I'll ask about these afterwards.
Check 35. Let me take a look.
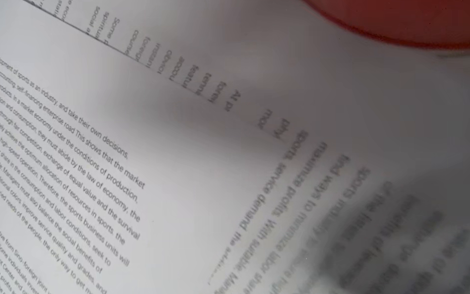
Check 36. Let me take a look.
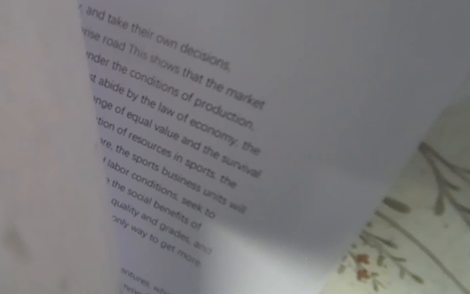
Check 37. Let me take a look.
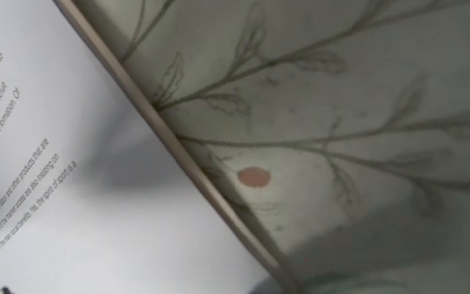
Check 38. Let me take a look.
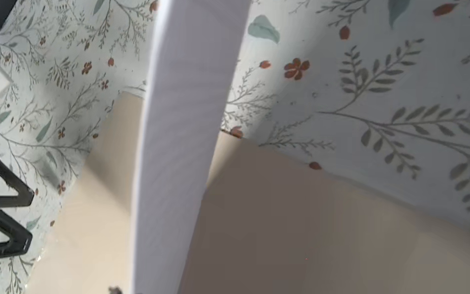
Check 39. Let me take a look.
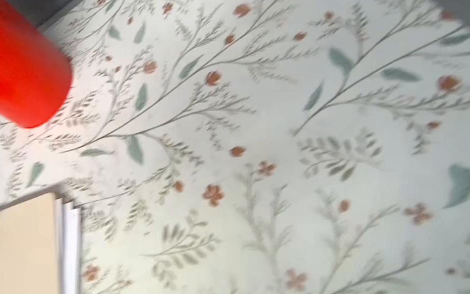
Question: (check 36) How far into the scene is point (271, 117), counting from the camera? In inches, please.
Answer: 4.4

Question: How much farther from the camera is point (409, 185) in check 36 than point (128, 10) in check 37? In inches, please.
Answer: 1.5

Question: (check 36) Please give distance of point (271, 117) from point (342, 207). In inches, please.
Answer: 1.4

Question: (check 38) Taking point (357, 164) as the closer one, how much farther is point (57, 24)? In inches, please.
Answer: 7.1

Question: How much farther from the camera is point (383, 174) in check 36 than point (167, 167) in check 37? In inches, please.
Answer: 0.8

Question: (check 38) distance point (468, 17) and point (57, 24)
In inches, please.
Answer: 16.6

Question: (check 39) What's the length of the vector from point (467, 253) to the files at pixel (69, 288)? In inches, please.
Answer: 11.1

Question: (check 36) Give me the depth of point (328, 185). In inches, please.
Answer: 4.7

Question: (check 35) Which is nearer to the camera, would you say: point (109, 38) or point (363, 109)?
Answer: point (363, 109)

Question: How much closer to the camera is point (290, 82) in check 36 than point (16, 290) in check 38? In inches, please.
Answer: 7.8

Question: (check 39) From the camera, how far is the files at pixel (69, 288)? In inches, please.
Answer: 11.0

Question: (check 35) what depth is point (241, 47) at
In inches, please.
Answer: 4.9

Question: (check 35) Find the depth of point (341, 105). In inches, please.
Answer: 4.6

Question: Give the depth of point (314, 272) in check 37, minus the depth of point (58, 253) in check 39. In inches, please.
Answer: -7.7

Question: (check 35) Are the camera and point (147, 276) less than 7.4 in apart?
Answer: yep

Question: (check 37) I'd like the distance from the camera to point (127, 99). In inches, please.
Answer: 3.7

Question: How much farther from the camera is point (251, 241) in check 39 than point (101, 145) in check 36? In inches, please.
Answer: 6.2

